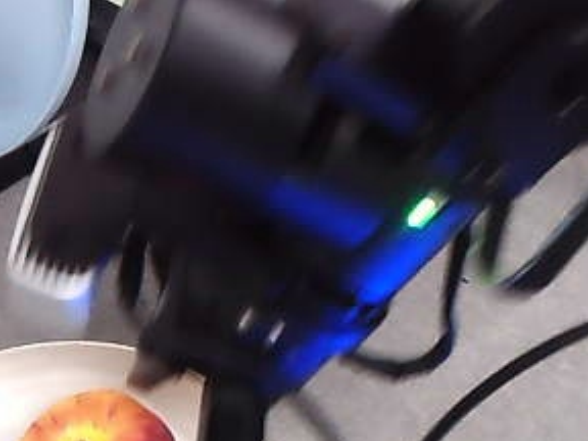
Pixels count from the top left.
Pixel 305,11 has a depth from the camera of 23.0 centimeters.
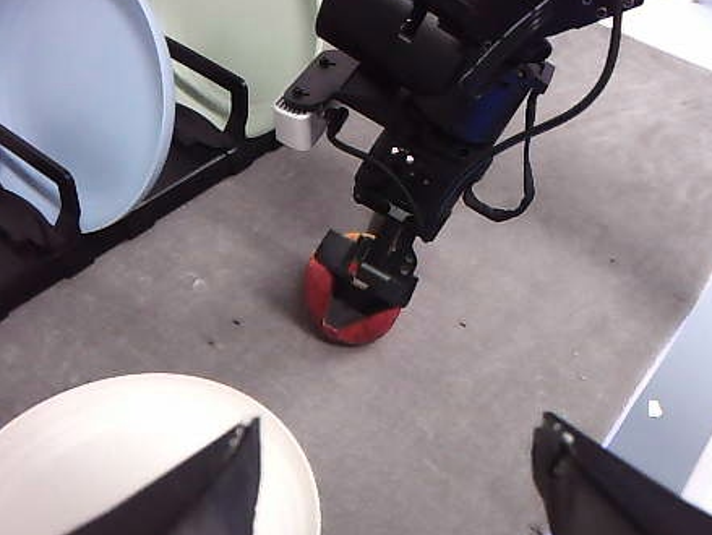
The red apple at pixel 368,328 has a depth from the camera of 50.1 centimeters.
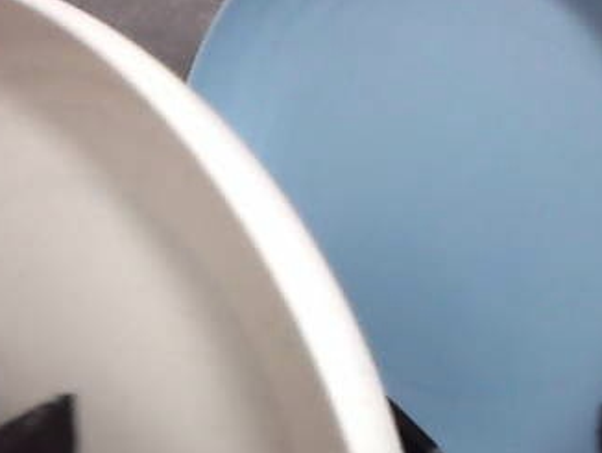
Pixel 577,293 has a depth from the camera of 23.8 centimeters.
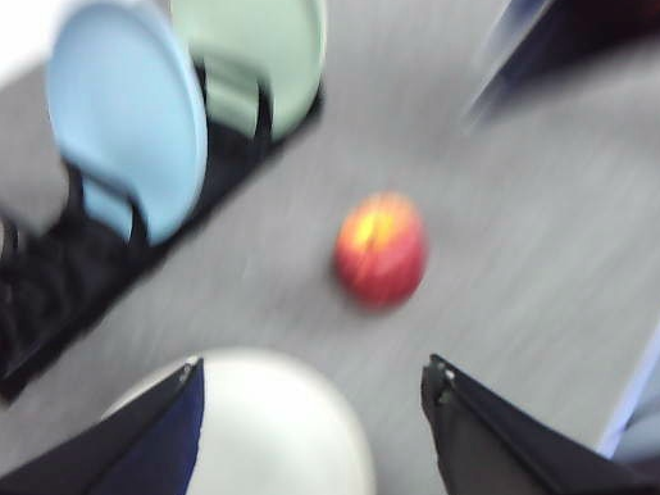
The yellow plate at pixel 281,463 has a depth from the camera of 39.7 centimeters.
